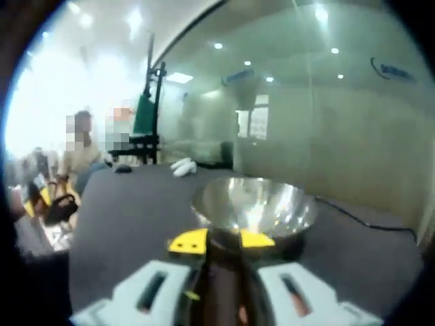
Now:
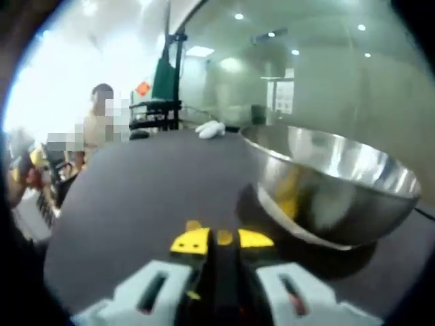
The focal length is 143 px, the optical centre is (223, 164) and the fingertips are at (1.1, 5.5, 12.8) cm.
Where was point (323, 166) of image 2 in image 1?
[253, 208]
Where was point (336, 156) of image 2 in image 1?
[263, 201]
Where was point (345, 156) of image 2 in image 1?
[270, 200]
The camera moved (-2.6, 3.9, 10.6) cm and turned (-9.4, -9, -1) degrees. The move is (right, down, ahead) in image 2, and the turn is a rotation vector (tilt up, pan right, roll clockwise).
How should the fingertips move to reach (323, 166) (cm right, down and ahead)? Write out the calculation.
In image 1: (253, 208)
Lens distortion: too large to triangulate
Depth ≈ 16.1 cm
Right of the camera ≈ 13.6 cm
Down from the camera ≈ 0.2 cm
From the fingertips = (right, down, depth) - fingertips = (13.6, 0.2, 16.1) - (1.1, 5.5, 12.8) = (12.5, -5.3, 3.3) cm
Would closing now pinch that exact spot? no
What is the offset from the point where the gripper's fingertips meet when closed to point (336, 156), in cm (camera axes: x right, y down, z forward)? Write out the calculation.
In image 1: (263, 201)
Lens distortion: too large to triangulate
Depth ≈ 15.5 cm
Right of the camera ≈ 16.0 cm
Down from the camera ≈ -1.2 cm
From the fingertips = (right, down, depth) - fingertips = (16.0, -1.2, 15.5) - (1.1, 5.5, 12.8) = (14.9, -6.7, 2.7) cm
Would closing now pinch that exact spot? no
